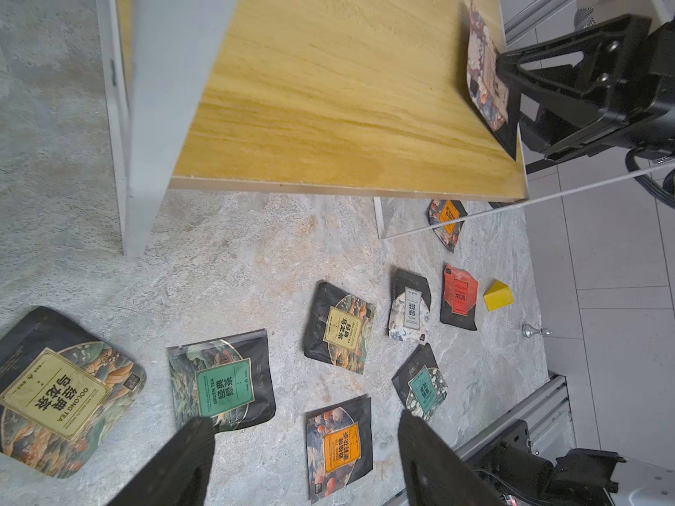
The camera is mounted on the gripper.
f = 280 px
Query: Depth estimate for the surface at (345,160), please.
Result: 0.135 metres.
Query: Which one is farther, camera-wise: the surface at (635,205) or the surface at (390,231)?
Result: The surface at (635,205).
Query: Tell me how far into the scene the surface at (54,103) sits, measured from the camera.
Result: 0.189 metres.
